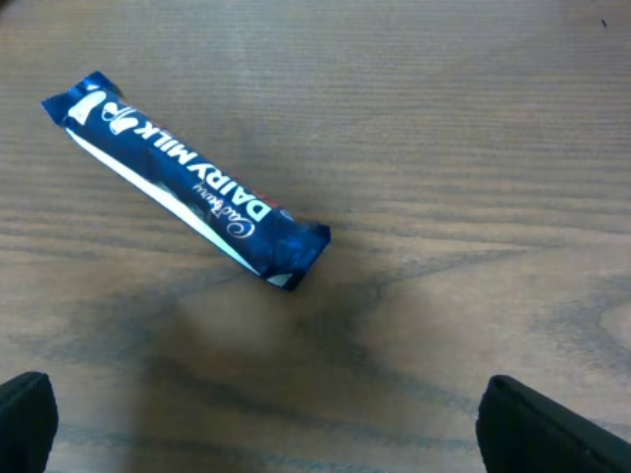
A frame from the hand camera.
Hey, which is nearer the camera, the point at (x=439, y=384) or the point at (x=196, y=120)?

the point at (x=439, y=384)

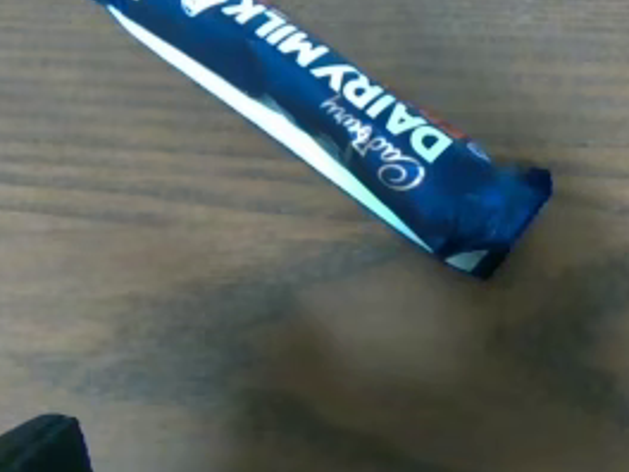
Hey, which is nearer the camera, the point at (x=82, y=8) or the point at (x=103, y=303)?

the point at (x=103, y=303)

